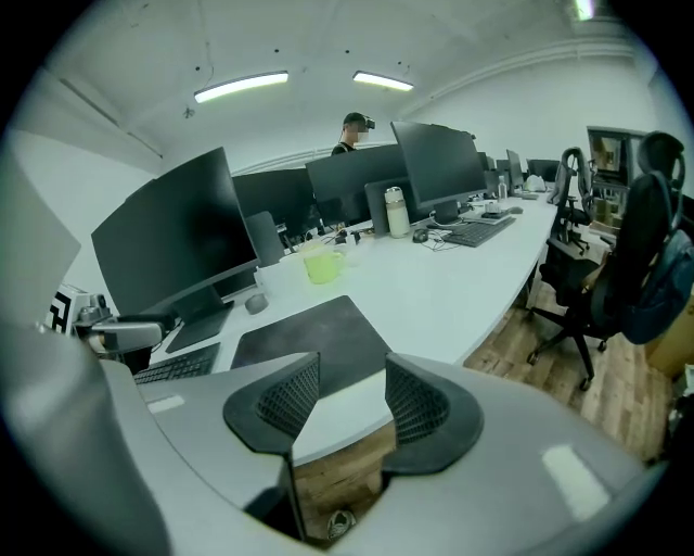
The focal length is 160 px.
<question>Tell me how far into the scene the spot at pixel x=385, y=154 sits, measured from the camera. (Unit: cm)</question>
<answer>78cm.</answer>
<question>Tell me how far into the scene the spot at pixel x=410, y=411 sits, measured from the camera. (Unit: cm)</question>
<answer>8cm.</answer>
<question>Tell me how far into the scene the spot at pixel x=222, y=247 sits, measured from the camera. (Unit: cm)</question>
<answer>34cm.</answer>
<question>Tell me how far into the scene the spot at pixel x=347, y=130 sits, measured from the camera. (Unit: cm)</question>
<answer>115cm.</answer>
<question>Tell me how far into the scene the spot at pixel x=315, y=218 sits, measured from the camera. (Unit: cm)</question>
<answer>93cm.</answer>
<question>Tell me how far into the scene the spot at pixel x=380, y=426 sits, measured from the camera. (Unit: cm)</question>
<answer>13cm.</answer>
